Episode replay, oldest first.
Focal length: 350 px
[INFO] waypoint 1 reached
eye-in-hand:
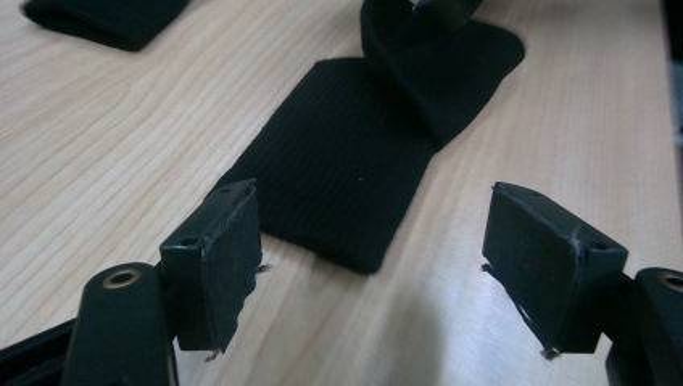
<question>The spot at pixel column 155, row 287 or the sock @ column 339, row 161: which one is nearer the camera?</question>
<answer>The spot at pixel column 155, row 287</answer>
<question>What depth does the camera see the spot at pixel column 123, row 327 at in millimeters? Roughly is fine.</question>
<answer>Roughly 54 millimeters</answer>
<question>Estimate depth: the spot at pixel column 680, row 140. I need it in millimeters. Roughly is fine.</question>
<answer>Roughly 173 millimeters</answer>
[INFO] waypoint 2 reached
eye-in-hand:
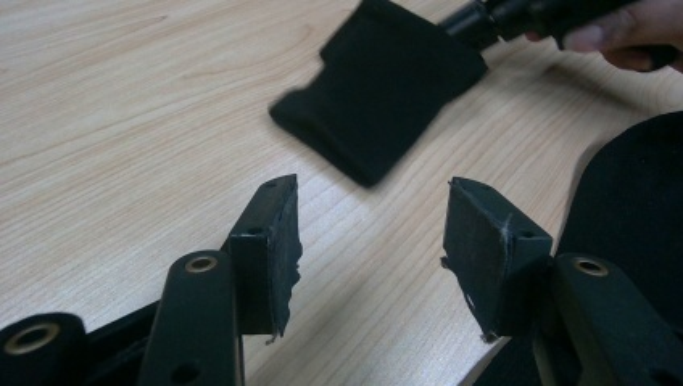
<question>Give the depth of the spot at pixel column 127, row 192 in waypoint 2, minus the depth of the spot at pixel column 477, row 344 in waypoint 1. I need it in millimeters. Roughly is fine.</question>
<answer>42 millimeters</answer>
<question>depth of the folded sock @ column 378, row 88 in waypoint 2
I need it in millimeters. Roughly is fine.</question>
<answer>Roughly 204 millimeters</answer>
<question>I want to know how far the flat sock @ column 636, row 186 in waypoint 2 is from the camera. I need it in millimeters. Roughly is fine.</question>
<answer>Roughly 203 millimeters</answer>
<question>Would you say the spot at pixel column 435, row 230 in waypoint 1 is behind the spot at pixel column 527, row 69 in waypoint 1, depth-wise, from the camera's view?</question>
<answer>No</answer>
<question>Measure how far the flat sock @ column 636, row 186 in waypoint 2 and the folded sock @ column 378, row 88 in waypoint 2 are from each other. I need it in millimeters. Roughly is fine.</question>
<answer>Roughly 161 millimeters</answer>
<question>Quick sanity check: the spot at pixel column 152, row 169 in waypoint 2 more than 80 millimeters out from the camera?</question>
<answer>Yes</answer>
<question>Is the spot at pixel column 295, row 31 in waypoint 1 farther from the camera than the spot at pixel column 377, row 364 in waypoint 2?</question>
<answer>Yes</answer>
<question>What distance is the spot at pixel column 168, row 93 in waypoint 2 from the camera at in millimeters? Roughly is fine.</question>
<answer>Roughly 191 millimeters</answer>
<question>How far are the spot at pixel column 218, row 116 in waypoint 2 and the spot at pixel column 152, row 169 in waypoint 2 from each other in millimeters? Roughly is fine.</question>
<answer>Roughly 45 millimeters</answer>
